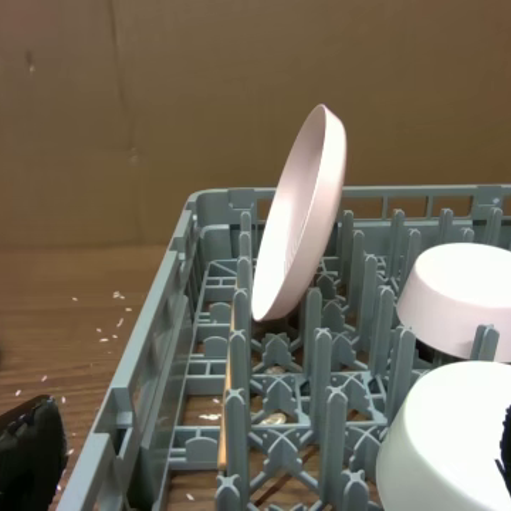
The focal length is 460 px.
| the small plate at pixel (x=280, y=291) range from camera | 32.0 cm |
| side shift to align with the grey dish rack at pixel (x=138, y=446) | 7.5 cm left |
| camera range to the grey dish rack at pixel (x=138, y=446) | 23.8 cm |
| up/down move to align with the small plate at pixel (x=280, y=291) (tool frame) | 8.6 cm down |
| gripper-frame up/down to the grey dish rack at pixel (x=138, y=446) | 11.9 cm down |
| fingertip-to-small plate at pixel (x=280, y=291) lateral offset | 0.2 cm left |
